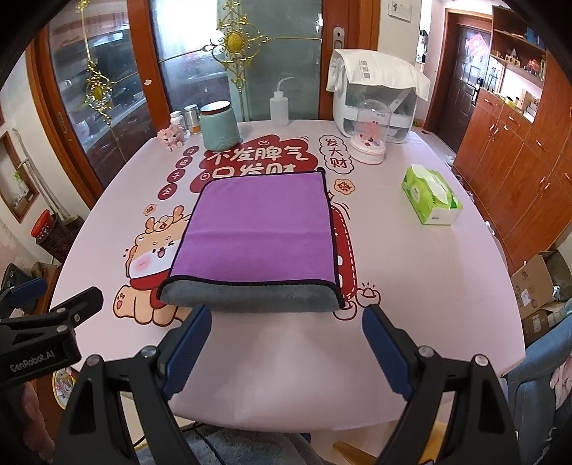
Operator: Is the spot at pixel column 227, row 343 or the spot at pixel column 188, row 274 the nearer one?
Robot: The spot at pixel column 227, row 343.
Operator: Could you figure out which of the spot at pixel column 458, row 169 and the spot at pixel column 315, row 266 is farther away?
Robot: The spot at pixel column 458, row 169.
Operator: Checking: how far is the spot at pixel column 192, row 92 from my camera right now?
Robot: 63 centimeters.
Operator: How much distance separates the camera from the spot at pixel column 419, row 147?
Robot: 62 centimeters.
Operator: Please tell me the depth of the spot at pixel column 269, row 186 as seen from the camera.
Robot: 48 centimeters.
